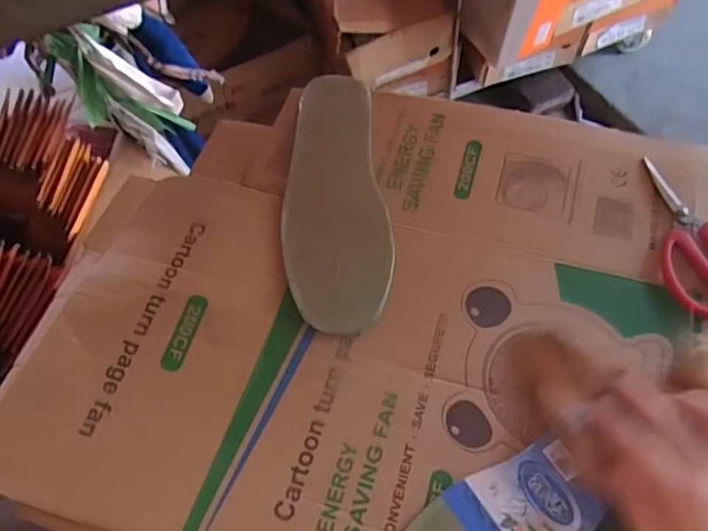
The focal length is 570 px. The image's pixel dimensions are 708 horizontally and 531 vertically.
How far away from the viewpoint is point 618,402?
14.31 inches

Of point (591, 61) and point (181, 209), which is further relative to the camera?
point (591, 61)

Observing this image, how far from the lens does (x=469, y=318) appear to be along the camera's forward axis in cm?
42.0

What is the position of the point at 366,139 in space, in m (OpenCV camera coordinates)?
(0.011, -0.110, 0.498)

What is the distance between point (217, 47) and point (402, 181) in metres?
0.674

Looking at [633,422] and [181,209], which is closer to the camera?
[633,422]

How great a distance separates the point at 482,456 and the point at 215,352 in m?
0.201

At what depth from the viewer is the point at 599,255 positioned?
44.2 cm

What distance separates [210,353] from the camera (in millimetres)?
417

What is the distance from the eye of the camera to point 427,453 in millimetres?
372

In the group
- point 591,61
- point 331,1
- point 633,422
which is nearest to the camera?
point 633,422

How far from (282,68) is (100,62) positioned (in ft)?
1.560

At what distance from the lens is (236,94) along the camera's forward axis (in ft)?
3.172

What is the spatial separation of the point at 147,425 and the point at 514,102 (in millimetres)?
1040

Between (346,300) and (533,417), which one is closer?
(533,417)

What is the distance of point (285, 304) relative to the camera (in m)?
0.427

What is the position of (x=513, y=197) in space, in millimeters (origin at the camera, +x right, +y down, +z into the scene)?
(132, -56, 470)

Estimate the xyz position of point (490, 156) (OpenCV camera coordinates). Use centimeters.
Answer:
(11.7, -9.3, 48.8)

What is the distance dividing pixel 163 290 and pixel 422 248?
19.9cm

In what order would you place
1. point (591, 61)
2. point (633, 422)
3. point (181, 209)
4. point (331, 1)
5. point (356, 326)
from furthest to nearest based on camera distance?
point (591, 61) > point (331, 1) > point (181, 209) > point (356, 326) > point (633, 422)

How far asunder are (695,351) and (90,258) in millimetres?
437

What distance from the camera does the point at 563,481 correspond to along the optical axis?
35.5 cm

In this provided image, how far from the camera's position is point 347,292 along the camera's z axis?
429mm
